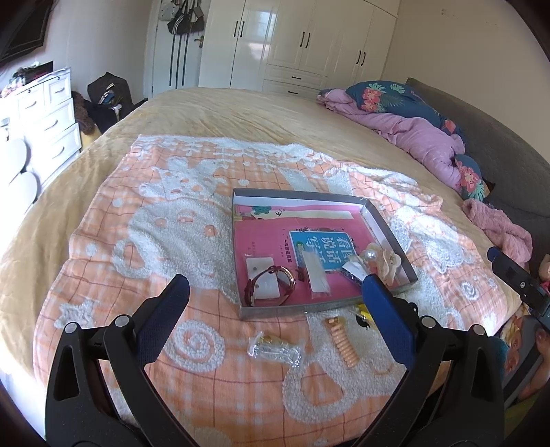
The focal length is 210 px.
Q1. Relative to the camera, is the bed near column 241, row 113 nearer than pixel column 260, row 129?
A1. no

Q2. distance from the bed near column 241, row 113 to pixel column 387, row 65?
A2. about 104.0 inches

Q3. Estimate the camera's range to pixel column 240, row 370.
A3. about 7.5 inches

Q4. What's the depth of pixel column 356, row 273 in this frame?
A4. about 12.0 inches

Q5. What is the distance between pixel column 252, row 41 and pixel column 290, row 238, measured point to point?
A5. about 101.2 inches

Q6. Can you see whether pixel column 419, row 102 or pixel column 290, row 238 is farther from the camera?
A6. pixel column 419, row 102

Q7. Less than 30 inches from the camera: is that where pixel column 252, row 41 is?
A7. no

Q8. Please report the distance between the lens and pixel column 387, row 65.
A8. about 80.2 inches

